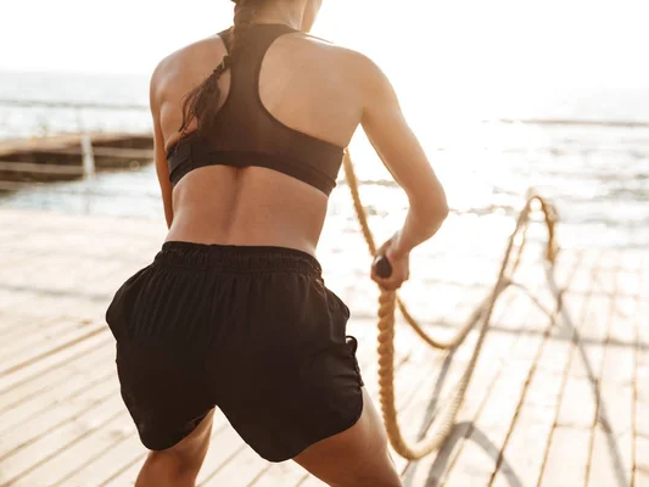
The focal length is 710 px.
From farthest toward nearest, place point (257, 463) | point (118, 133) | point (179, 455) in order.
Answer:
point (118, 133) → point (257, 463) → point (179, 455)

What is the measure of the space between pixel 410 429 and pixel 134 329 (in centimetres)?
170

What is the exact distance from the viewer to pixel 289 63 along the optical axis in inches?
46.7

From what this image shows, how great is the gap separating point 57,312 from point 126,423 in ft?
4.86

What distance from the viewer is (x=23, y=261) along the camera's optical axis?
5059 millimetres

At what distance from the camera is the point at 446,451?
98.8 inches

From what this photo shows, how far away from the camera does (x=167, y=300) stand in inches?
47.6

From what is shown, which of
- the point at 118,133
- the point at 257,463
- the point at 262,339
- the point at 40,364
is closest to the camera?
the point at 262,339

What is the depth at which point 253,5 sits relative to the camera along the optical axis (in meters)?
1.25

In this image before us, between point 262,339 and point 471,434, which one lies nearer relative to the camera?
point 262,339

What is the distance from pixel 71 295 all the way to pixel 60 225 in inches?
88.8

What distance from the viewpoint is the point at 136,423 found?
1329 millimetres

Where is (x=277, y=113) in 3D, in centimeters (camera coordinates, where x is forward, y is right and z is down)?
(117, -8, -21)

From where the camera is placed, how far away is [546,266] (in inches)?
197

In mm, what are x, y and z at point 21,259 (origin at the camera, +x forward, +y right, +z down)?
(5095, -2165, 117)

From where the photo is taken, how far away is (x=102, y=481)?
2.30 metres

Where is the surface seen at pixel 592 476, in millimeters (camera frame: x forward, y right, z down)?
(2321, 880, 766)

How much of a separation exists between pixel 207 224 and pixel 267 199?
124 millimetres

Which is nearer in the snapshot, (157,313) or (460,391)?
(157,313)

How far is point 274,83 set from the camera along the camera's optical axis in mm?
1174

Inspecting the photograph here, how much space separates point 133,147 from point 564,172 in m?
31.8

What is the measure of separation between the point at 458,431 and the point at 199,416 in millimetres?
1585

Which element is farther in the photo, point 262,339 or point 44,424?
point 44,424
